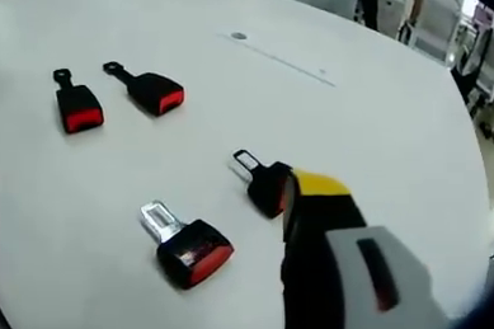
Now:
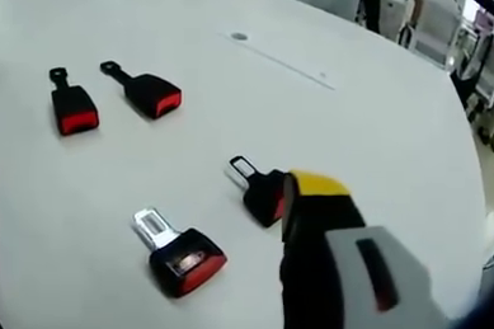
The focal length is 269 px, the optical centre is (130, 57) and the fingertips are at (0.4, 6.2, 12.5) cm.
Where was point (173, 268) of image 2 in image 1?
[182, 259]
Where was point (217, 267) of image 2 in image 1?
[225, 257]
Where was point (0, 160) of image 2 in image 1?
[3, 160]
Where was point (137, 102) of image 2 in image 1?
[141, 100]
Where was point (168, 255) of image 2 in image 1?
[175, 247]
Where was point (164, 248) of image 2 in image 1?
[171, 240]
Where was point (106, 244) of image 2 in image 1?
[111, 239]
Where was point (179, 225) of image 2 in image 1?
[185, 218]
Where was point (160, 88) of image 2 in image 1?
[163, 86]
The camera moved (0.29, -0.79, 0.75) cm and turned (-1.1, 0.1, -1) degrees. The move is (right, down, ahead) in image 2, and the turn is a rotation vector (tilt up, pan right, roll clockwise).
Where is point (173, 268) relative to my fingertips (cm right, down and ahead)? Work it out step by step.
Match in image 1: (182, 259)
Lens distortion: too large to triangulate
Depth ≈ 14.7 cm
Right of the camera ≈ 3.1 cm
Down from the camera ≈ 15.2 cm
Offset = (right, down, depth) - fingertips = (3.1, 15.2, 14.7) - (0.4, 6.2, 12.5) = (2.7, 9.0, 2.2) cm
Is that point where the fingertips would close? no
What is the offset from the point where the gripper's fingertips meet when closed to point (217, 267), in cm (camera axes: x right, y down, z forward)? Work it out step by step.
Match in image 1: (225, 257)
Lens distortion: too large to triangulate
Depth ≈ 15.1 cm
Right of the camera ≈ 6.7 cm
Down from the camera ≈ 16.1 cm
Offset = (right, down, depth) - fingertips = (6.7, 16.1, 15.1) - (0.4, 6.2, 12.5) = (6.3, 9.9, 2.6) cm
Is that point where the fingertips would close? no
